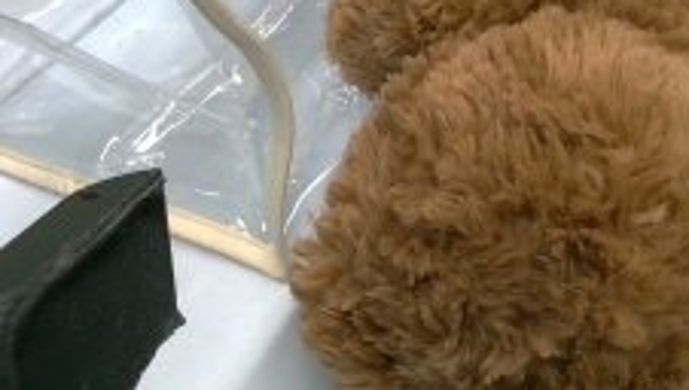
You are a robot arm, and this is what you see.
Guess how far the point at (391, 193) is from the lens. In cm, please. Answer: About 15.6 cm
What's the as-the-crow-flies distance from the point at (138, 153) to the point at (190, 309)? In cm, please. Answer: About 9.0 cm
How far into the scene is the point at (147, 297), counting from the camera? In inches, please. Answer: About 3.5 in
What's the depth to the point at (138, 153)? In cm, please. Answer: About 31.9 cm
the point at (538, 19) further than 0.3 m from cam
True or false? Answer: False
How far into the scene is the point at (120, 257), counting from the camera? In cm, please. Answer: About 8.1 cm
